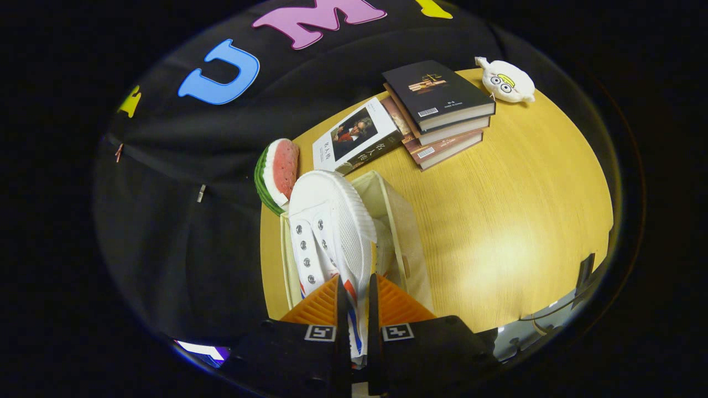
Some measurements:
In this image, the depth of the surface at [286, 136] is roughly 74 centimetres.
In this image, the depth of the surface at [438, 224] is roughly 33 centimetres.
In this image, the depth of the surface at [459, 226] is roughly 31 centimetres.
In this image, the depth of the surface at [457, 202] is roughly 32 centimetres.
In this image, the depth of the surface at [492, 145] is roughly 30 centimetres.
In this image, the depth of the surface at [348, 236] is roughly 14 centimetres.
